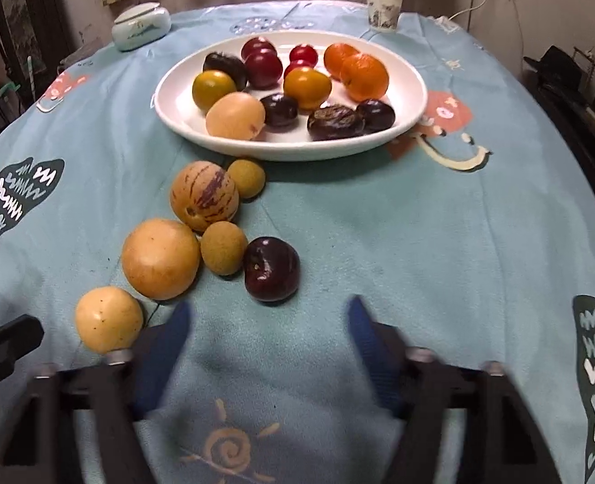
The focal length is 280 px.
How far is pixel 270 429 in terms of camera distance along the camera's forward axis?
0.109m

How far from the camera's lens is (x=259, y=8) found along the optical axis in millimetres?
479

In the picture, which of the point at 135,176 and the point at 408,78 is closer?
the point at 135,176

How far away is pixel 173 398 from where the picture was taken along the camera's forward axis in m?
0.114

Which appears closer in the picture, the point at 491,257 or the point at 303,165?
the point at 491,257

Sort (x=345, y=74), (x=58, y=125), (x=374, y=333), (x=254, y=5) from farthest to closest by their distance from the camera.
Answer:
(x=254, y=5) > (x=58, y=125) > (x=345, y=74) > (x=374, y=333)

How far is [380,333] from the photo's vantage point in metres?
0.088

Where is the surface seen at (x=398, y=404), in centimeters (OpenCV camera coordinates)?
(2.9, 4.4, 6.4)

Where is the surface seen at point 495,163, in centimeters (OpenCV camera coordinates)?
(17.7, -6.6, 19.5)

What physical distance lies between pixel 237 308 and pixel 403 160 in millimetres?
161

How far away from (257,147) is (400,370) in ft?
0.453

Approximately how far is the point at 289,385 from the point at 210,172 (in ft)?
0.383

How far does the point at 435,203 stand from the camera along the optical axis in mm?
177

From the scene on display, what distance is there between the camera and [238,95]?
0.575ft

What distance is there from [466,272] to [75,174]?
33.0cm

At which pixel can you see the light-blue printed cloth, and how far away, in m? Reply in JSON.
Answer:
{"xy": [365, 226], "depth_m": 0.168}

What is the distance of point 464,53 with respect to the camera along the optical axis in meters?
0.328

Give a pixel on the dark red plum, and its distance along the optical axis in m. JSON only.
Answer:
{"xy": [272, 268], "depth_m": 0.131}

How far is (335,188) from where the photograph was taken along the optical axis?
185mm
